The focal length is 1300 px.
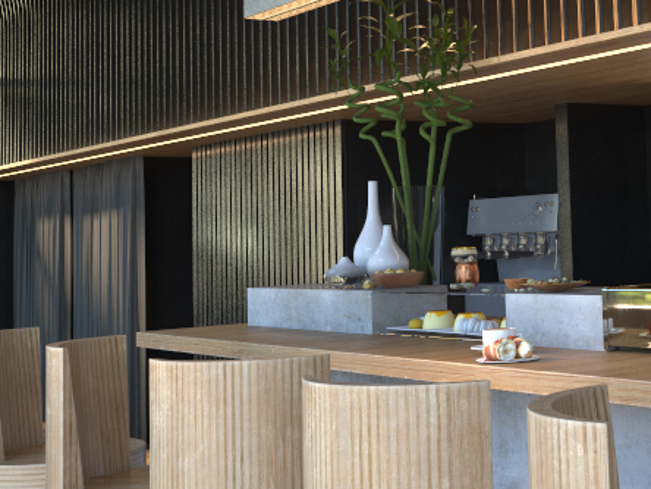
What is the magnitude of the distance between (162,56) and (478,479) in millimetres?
5995

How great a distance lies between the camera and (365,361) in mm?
3877

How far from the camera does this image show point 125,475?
13.7 ft

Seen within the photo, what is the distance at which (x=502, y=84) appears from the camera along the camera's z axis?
563 centimetres

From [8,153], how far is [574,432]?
9.45 m

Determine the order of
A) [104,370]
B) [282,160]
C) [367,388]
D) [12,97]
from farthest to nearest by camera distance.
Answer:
[12,97] → [282,160] → [104,370] → [367,388]

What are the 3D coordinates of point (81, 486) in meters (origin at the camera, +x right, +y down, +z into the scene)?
(-0.65, 0.65, 3.91)

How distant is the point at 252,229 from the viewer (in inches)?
321

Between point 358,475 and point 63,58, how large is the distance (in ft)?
25.1

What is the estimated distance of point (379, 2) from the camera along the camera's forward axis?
4.93 meters

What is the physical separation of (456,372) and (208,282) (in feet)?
17.7

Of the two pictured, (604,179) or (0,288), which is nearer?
(604,179)

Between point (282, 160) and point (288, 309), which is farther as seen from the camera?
point (282, 160)

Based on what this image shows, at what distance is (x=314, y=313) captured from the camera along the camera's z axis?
5037 mm

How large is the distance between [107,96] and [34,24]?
1.76 m

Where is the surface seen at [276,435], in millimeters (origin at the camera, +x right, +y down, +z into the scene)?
(-101, 430, 3127)

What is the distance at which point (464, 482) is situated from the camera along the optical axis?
2.40m

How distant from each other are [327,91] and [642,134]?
1749 millimetres

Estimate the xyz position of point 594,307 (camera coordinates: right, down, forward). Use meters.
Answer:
(0.73, 0.18, 3.56)

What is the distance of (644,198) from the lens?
6.74 meters

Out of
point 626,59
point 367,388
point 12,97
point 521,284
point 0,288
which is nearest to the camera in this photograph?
point 367,388

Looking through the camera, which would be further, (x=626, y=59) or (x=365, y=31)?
(x=365, y=31)

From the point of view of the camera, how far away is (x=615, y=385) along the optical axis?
288 cm
